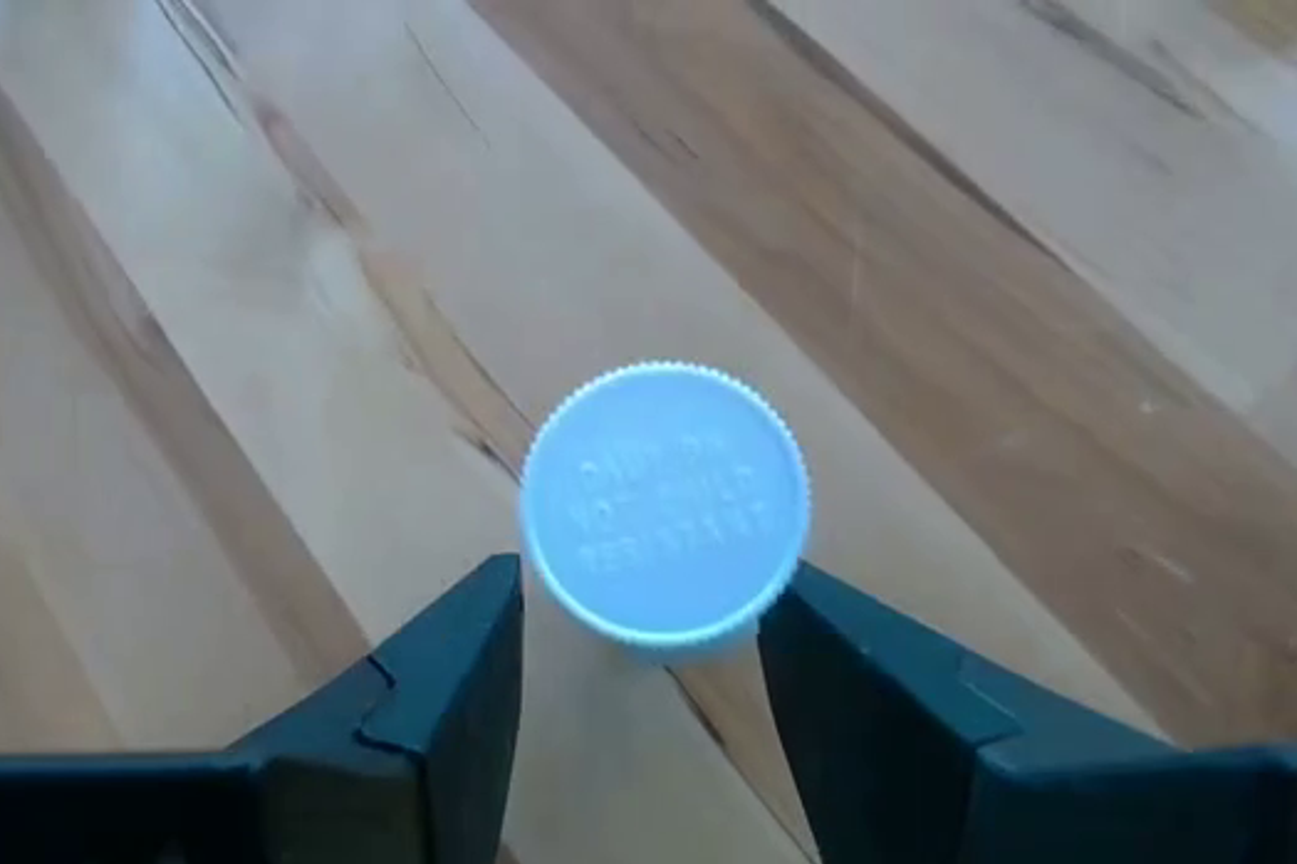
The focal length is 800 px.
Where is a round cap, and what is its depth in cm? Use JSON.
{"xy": [667, 503], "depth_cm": 7.3}
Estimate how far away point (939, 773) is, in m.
0.063
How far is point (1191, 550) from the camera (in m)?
0.122
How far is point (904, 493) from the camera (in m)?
0.130
